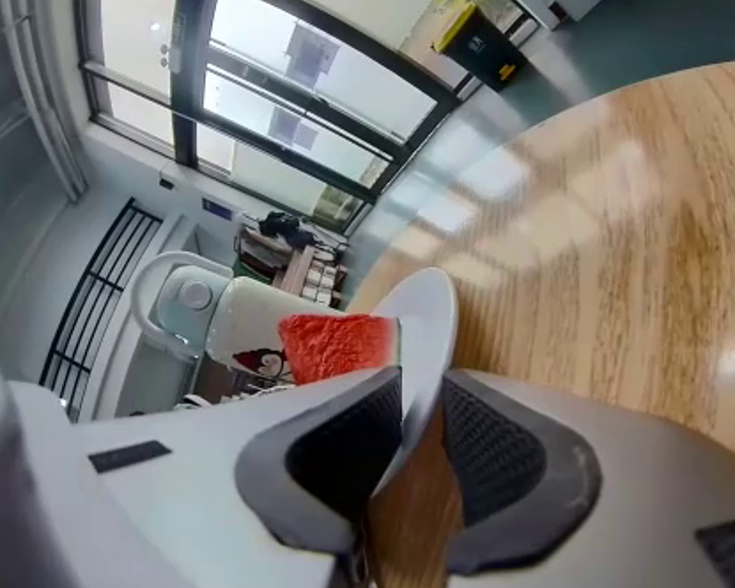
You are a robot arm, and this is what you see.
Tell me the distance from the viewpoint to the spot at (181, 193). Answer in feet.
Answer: around 10.7 ft
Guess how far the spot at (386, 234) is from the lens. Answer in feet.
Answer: around 7.7 ft
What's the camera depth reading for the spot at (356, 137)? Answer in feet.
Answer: around 7.6 ft
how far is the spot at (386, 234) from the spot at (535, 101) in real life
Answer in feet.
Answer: around 5.3 ft
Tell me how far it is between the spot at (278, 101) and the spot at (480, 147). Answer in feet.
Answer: around 6.4 ft
